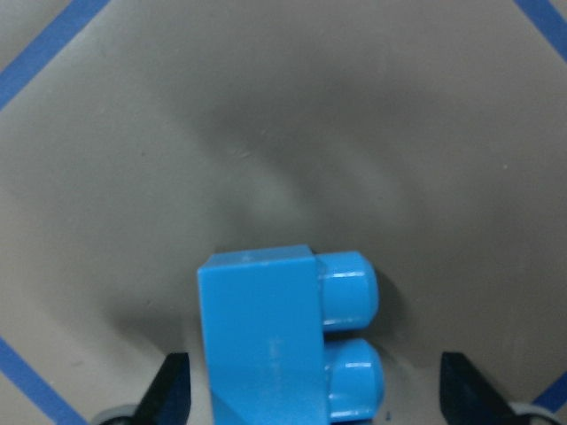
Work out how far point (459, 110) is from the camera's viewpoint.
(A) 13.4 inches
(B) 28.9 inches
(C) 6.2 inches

(C)

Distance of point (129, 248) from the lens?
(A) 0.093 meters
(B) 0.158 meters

(B)

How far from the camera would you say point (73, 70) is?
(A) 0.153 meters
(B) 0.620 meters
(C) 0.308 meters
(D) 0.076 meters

(A)

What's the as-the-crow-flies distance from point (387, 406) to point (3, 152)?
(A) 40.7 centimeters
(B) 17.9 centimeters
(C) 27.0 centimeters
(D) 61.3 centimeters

(B)

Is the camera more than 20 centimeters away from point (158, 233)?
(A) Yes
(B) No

(B)

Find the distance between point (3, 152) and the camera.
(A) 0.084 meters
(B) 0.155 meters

(B)

